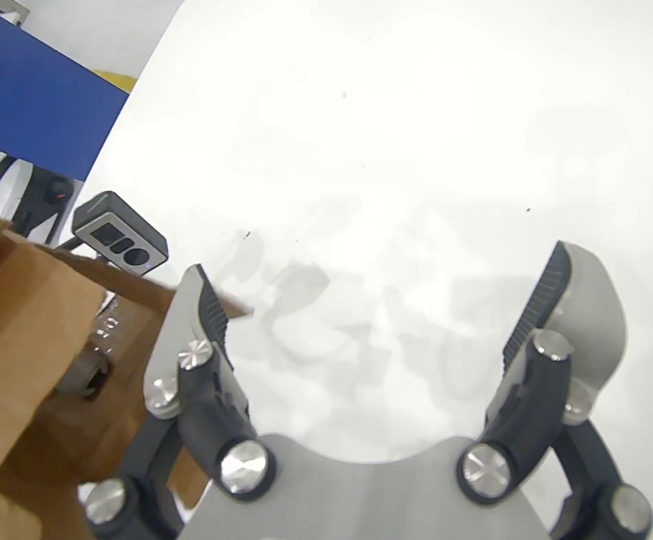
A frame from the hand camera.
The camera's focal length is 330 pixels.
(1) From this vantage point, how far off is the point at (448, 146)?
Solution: around 0.303 m
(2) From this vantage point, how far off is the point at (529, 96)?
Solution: around 0.270 m
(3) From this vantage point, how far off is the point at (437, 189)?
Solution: around 0.300 m
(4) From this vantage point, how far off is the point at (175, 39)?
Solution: around 0.631 m
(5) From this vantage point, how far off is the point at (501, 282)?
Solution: around 0.258 m
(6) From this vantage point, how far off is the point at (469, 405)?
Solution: around 0.255 m
